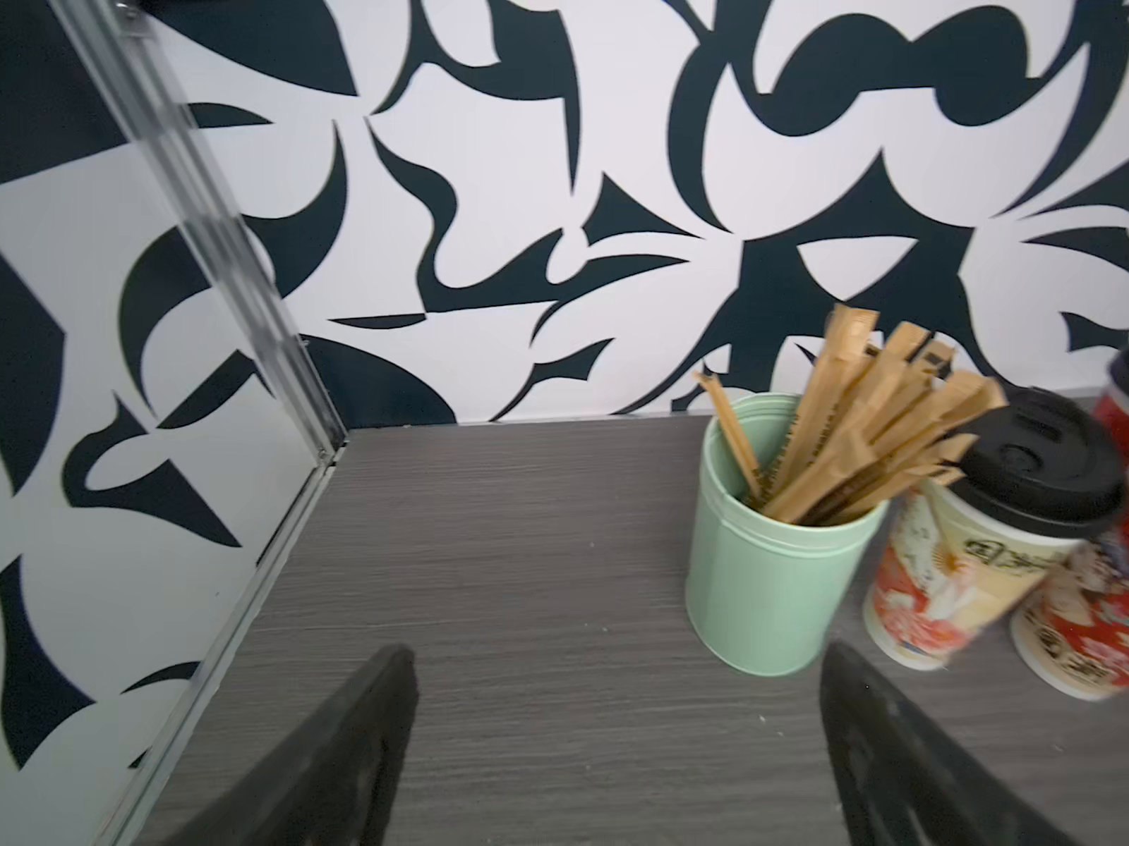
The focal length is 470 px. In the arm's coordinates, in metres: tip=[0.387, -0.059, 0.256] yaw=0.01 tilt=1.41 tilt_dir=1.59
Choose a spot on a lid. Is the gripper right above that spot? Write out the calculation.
Lid: pixel (1041, 465)
Where the gripper would land: below the picture
Offset right in the picture ≈ 0.200 m
Offset up in the picture ≈ 0.114 m
Picture right, in the arm's axes = (cos(yaw), sin(yaw)) = (cos(0.01), sin(0.01)) = (1.000, 0.010)
Picture up, in the arm's axes = (-sin(yaw), cos(yaw)) = (-0.010, 1.000)
Move = offset right · picture right + offset up · picture up = 0.200 · (1.000, 0.010) + 0.114 · (-0.010, 1.000) = (0.199, 0.116) m
New position = tip + move = (0.387, -0.059) + (0.199, 0.116) = (0.586, 0.057) m
Length of the move = √(0.199² + 0.116²) = 0.230 m
Lined up (within 0.02 m)? 0.230 ≥ 0.02, so no
